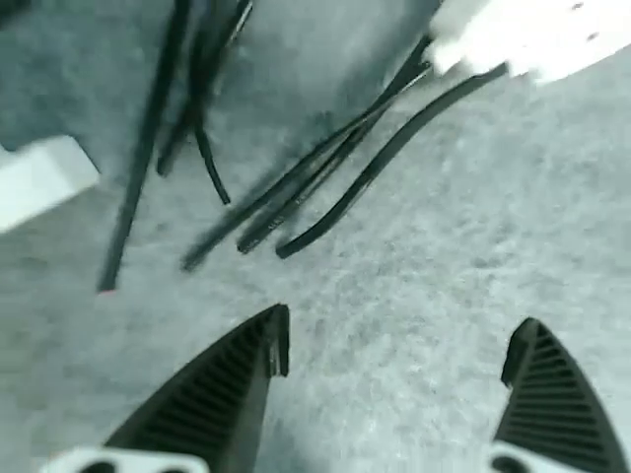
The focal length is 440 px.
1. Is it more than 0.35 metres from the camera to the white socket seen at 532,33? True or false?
False
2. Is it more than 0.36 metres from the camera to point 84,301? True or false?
False
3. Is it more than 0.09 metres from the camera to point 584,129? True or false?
True
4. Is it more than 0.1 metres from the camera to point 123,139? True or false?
True
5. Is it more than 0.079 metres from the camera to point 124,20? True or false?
True
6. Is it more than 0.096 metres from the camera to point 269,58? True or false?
True
